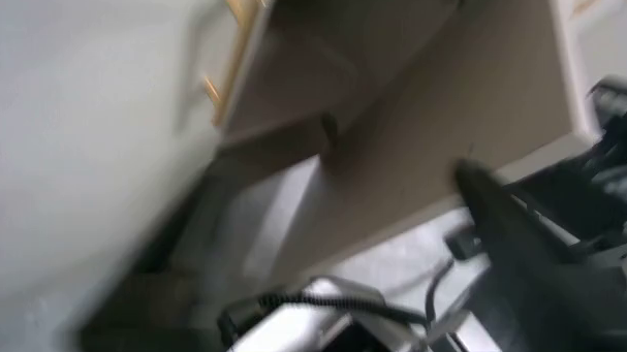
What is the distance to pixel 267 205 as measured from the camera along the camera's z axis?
0.886 meters

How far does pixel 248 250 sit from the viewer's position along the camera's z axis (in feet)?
2.678

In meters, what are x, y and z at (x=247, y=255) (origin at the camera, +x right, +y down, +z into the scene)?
(-0.159, 0.192, 0.810)

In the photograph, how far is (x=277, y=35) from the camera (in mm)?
600

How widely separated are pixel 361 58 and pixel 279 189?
0.422 m

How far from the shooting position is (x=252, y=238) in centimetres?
83.3

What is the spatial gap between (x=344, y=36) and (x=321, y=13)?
6.5cm

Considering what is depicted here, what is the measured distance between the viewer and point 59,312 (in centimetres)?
61.0

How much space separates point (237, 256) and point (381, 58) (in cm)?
54.1

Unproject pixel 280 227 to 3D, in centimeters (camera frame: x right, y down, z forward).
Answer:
(-8.6, 13.5, 87.9)

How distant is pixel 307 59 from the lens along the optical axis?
613mm

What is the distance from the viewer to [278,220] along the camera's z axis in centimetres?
88.4

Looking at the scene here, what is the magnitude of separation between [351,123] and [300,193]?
11.63 inches

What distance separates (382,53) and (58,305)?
0.751m

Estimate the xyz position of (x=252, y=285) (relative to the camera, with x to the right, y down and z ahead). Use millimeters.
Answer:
(-144, 258, 790)

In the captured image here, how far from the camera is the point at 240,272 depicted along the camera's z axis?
787 mm

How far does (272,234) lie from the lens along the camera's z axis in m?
0.861
